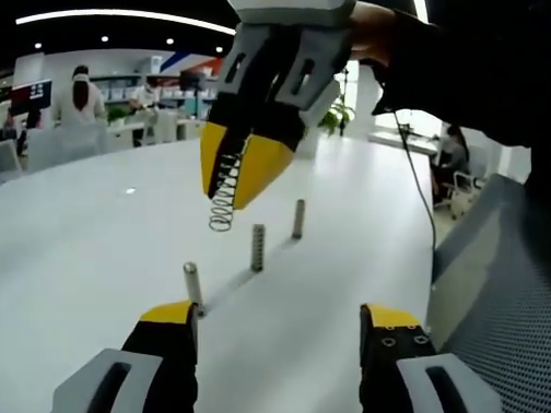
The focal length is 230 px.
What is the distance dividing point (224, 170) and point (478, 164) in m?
4.100

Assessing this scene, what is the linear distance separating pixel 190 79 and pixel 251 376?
3.854m

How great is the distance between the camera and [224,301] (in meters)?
0.216

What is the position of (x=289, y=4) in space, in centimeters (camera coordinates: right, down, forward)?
(0.7, -11.8, 9.8)

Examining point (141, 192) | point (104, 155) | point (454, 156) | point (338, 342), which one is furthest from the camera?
point (454, 156)

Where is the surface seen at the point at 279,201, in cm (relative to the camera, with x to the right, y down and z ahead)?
(0.8, -1.0, 46.7)

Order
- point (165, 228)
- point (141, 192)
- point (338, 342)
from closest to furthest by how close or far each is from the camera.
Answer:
point (338, 342) < point (165, 228) < point (141, 192)

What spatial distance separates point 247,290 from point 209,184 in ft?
0.449

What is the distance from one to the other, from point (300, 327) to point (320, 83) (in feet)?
0.643

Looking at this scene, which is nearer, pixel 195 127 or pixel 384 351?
pixel 384 351

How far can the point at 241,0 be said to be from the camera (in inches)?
3.97

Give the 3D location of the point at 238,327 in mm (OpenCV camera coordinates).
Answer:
(-34, 109, 187)

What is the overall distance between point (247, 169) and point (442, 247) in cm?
35.1

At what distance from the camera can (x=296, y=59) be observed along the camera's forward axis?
122 millimetres

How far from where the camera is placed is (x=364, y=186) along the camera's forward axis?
24.14 inches

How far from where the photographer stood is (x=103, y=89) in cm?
298.6

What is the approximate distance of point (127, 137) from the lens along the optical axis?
222.1 centimetres

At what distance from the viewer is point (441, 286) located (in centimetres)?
27.6

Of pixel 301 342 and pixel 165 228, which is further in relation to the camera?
pixel 165 228

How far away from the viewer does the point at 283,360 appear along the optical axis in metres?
0.158

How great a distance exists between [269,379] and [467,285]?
0.280m

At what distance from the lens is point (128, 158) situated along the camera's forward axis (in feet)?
2.468
